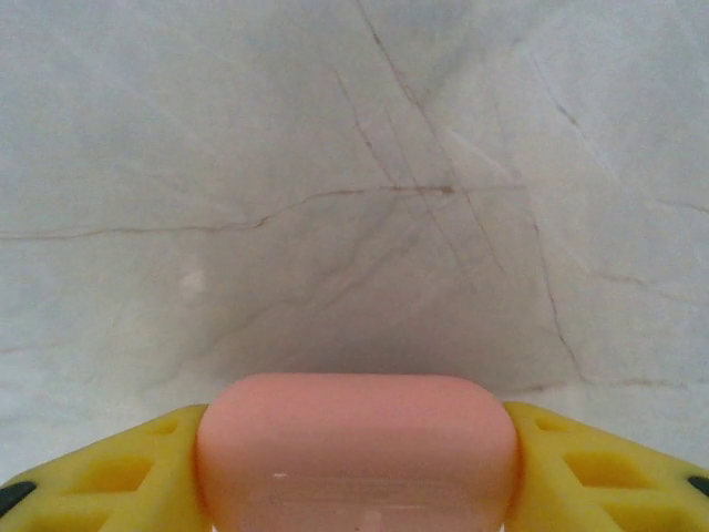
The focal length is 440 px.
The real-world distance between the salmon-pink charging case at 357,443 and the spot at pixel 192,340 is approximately 4.9 cm.
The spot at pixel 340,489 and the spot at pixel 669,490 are 4.7 cm apart.
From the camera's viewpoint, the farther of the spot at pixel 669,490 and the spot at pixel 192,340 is the spot at pixel 192,340.
